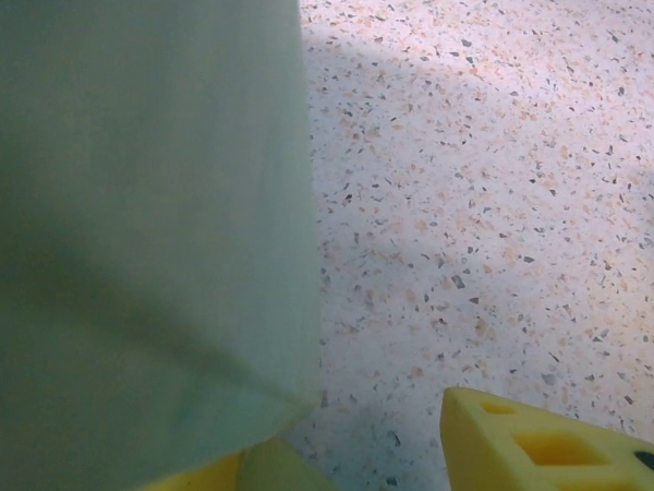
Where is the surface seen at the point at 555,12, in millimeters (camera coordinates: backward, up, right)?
(-195, 108, 106)

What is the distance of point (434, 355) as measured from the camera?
126 millimetres

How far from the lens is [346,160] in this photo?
5.78 inches

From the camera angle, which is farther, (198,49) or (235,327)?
(198,49)

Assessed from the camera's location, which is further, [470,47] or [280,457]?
[470,47]

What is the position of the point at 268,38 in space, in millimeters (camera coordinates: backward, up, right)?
(-159, 77, -22)

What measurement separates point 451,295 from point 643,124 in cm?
12.3

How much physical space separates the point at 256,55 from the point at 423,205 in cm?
8.1

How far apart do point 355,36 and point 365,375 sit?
0.423ft

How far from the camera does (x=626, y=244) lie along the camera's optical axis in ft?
0.50

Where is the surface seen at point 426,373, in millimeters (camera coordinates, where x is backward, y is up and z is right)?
(-124, -38, 29)

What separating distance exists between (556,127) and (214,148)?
13.3 cm

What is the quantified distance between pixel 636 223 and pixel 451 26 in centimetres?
10.8

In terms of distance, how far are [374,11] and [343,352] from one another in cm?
13.9

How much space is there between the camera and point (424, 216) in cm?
14.4

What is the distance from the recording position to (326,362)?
0.12m

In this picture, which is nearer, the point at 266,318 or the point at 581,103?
the point at 266,318

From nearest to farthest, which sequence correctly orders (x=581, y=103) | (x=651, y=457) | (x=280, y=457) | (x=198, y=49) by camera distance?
(x=651, y=457)
(x=280, y=457)
(x=198, y=49)
(x=581, y=103)

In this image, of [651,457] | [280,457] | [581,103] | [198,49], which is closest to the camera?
[651,457]

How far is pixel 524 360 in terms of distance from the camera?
0.13 m

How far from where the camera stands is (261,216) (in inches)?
5.27

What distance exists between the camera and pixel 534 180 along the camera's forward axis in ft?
0.51

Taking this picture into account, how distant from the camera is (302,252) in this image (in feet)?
0.43
